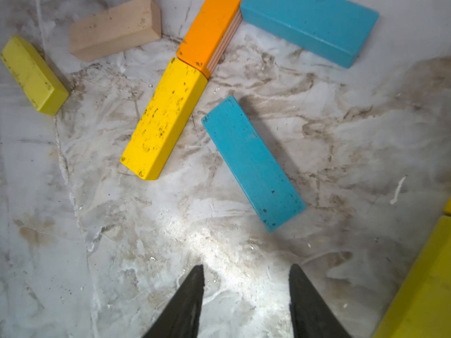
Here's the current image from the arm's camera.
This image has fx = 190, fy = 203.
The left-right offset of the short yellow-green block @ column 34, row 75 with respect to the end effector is 21 cm left.
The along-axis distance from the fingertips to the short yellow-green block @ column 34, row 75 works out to 14 cm.
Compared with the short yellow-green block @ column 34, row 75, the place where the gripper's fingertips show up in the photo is lower.
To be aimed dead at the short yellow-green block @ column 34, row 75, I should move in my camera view up.
